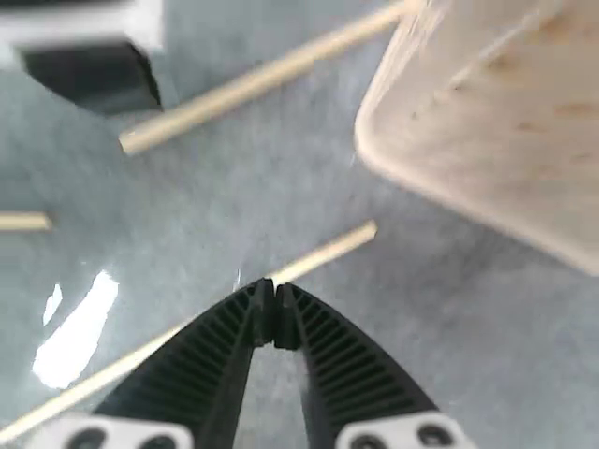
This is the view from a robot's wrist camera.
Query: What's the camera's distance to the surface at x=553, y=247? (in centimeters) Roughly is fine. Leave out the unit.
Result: 19
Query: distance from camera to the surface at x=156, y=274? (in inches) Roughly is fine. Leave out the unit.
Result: 8
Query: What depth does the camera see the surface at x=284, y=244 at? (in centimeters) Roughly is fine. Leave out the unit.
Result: 19
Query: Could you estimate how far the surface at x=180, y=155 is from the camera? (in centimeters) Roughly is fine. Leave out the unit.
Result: 19
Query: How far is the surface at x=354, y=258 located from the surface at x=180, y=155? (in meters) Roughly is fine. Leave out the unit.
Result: 0.09
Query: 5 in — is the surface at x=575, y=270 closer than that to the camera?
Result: no
